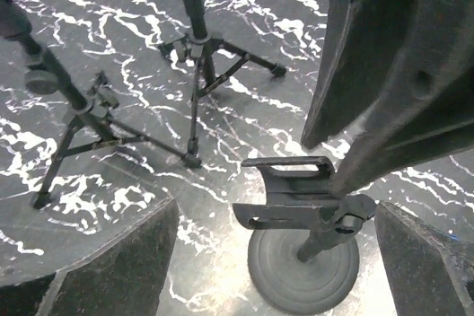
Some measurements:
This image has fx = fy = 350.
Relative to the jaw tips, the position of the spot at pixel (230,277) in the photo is lower.
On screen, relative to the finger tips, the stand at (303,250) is lower.
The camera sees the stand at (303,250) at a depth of 34 cm.
